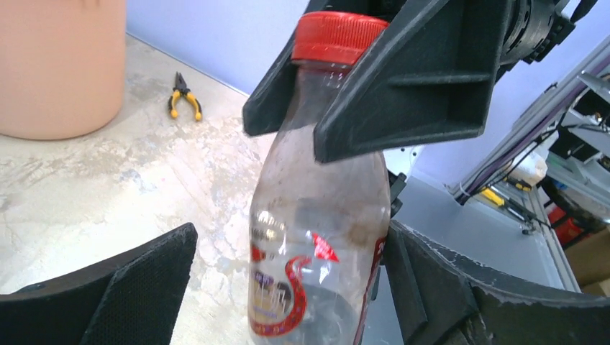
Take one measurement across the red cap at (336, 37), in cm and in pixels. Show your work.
Physical size ≈ 2.9 cm
Opposite edges: (295, 33), (373, 41)
Size in the image = √((373 − 295)² + (41 − 33)²) = 78 px
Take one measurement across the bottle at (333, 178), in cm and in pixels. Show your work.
Physical size ≈ 5.1 cm
Opposite edges: (260, 177), (388, 179)
Size in the image = √((388 − 260)² + (179 − 177)²) = 128 px
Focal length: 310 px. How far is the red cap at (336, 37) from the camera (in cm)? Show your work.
Depth = focal length × physical size / size in the image = 310 × 2.9 / 78 = 11.5 cm
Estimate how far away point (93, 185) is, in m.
0.43
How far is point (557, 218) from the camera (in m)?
1.46
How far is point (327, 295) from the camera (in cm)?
11.4
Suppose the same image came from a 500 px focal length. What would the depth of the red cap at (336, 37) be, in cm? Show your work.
Depth = focal length × physical size / size in the image = 500 × 2.9 / 78 = 18.6 cm
